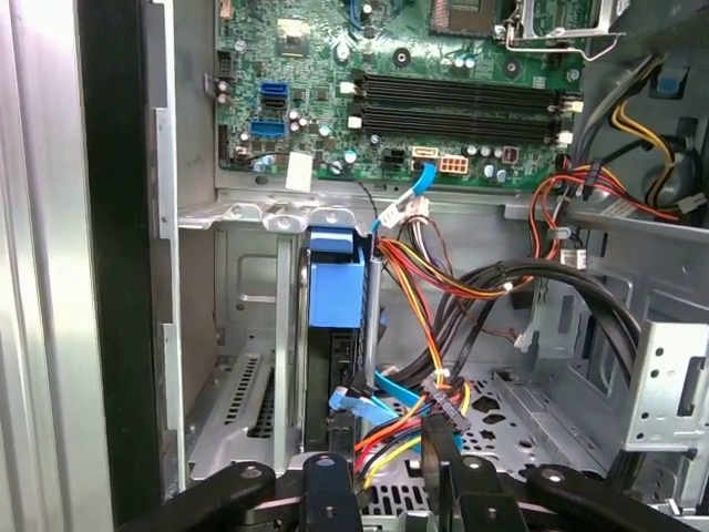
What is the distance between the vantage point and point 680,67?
31.5 cm

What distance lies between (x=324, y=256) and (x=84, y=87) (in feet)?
0.328

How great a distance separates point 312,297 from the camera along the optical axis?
0.177 meters

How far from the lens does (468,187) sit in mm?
326

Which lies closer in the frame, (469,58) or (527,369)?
(469,58)

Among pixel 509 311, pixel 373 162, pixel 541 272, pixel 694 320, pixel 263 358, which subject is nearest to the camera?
pixel 694 320

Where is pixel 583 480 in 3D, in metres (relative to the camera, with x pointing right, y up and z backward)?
(0.053, -0.049, -0.101)

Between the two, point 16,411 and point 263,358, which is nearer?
point 16,411

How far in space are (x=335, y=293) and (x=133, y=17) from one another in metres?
0.117

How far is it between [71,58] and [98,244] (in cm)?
6.0

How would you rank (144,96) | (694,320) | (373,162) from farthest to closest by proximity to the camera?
(373,162)
(694,320)
(144,96)

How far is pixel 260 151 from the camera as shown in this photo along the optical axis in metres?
0.302

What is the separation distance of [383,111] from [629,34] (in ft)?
0.523

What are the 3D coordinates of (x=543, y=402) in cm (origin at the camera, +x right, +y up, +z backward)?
(14.1, -9.8, -32.5)

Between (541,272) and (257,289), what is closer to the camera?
(541,272)

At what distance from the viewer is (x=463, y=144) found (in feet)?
1.011

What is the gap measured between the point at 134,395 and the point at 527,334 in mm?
241

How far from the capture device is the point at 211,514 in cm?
8.8

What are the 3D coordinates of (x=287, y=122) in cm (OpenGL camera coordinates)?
(-4.6, 10.1, -29.8)

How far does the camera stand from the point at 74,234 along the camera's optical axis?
14.9 centimetres

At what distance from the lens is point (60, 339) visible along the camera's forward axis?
0.155 m

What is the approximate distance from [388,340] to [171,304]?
0.213 metres

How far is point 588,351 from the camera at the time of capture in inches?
13.95
